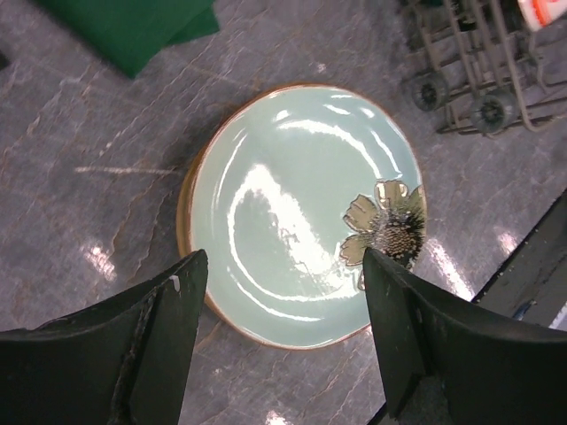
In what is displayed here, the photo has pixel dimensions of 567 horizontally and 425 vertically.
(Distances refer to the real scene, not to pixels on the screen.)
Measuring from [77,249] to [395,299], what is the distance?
214mm

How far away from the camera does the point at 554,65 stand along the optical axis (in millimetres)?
409

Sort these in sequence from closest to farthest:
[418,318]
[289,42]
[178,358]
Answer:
[418,318] → [178,358] → [289,42]

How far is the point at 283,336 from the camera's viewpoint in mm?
253

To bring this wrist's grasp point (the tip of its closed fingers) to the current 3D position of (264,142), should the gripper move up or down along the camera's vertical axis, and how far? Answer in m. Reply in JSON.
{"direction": "up", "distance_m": 0.070}

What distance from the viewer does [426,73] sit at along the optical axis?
0.33 m

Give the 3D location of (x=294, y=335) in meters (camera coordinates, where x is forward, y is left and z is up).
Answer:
(0.258, -0.004, -0.090)

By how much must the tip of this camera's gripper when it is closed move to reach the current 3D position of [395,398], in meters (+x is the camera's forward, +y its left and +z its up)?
(-0.044, -0.034, -0.038)

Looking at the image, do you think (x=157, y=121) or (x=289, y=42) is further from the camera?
(x=289, y=42)

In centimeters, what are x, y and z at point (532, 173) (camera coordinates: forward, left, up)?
(40.6, -28.7, 4.7)

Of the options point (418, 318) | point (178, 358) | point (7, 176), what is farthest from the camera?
point (7, 176)

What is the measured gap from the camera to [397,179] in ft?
0.96

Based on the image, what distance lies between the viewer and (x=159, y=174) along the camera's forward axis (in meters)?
0.25

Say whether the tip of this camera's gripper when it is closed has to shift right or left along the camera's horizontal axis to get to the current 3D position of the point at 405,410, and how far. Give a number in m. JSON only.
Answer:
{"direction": "right", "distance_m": 0.034}

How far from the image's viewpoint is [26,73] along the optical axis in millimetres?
213

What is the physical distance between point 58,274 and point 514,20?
18.14 inches

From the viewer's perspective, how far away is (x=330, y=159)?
0.901 ft

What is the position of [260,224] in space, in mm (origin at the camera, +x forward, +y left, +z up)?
(259, 21, -8)

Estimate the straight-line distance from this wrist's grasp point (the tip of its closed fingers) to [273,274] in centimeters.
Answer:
11.8

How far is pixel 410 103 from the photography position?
33.0 cm

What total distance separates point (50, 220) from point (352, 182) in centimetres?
21.7

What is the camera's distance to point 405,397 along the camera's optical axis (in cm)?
9.6

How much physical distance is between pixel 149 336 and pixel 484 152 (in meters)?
0.39

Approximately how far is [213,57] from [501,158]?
1.064 feet

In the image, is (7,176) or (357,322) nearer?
(7,176)

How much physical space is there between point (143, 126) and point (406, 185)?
212 millimetres

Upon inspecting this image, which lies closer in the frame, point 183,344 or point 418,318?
point 418,318
